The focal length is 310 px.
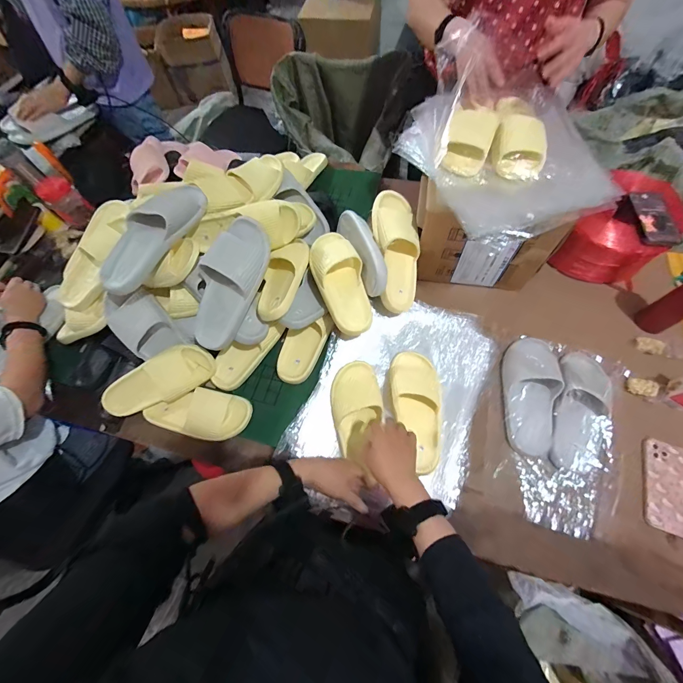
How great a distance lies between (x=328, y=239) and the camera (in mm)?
725

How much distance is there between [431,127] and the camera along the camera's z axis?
0.675 metres

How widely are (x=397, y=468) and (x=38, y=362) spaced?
2.539 ft

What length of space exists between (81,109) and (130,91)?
160mm

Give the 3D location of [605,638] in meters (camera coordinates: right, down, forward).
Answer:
(0.379, 0.426, 0.460)

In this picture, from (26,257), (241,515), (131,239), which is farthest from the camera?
(26,257)

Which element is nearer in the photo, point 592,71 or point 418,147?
point 418,147

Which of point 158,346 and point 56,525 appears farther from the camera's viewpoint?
point 56,525

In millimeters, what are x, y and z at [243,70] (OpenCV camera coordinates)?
(-454, -1255, 1432)

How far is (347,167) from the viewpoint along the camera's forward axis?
100.2 centimetres

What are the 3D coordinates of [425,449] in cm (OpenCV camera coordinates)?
(16.4, 21.0, 61.4)

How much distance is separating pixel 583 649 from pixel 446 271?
0.695 metres

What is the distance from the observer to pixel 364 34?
64.63 inches

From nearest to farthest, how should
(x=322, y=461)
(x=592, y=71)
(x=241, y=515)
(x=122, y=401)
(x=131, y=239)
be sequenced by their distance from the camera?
(x=241, y=515) < (x=322, y=461) < (x=131, y=239) < (x=122, y=401) < (x=592, y=71)

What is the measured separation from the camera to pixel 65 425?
0.804m

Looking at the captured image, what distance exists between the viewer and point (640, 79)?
4.939 feet

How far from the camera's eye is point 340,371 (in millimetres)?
689

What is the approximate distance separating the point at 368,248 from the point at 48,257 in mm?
970

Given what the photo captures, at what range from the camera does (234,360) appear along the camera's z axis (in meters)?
0.726

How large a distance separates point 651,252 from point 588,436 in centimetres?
42.9

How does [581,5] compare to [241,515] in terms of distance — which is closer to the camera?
[241,515]

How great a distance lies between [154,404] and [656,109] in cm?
157.6

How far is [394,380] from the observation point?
650mm
